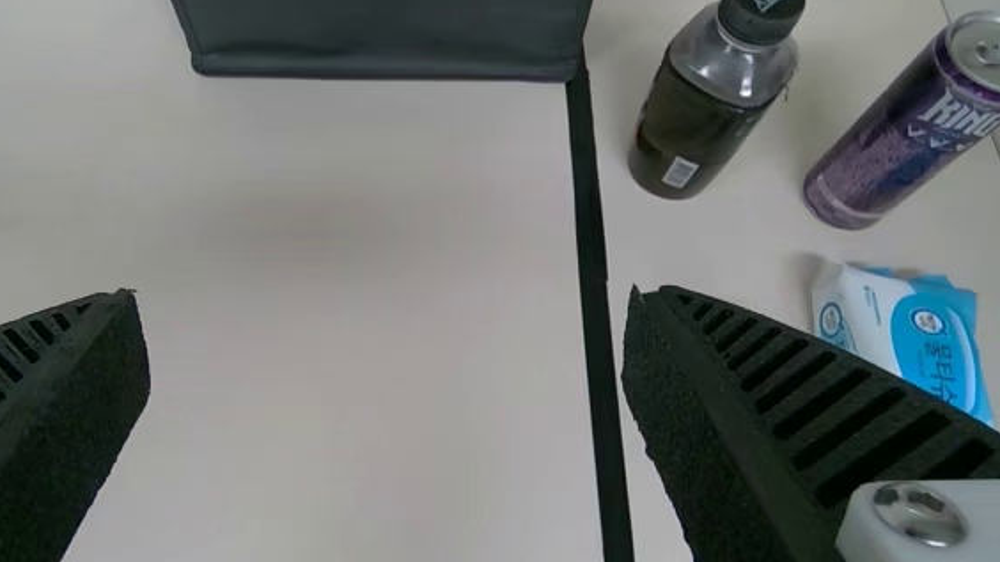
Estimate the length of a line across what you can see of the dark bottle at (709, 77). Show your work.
Physical size ~ 6.8 cm
Edges: (668, 45), (761, 116)
Size in pixels = sqrt((761 - 668)**2 + (116 - 45)**2) = 117 px
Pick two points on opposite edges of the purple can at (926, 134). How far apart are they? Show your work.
Physical size ~ 5.5 cm
Edges: (887, 90), (950, 162)
Size in pixels = sqrt((950 - 887)**2 + (162 - 90)**2) = 96 px
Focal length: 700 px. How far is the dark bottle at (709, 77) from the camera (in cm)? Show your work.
Depth = focal length * physical size / size in pixels = 700 * 6.8 / 117 = 40.7 cm
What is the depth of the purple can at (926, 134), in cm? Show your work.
Depth = focal length * physical size / size in pixels = 700 * 5.5 / 96 = 40.1 cm
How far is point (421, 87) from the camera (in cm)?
54.1
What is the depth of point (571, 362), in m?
0.449
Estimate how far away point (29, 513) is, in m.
0.077
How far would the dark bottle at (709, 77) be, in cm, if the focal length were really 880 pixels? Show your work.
Depth = focal length * physical size / size in pixels = 880 * 6.8 / 117 = 51.1 cm
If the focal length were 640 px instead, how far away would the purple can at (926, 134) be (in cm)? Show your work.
Depth = focal length * physical size / size in pixels = 640 * 5.5 / 96 = 36.7 cm
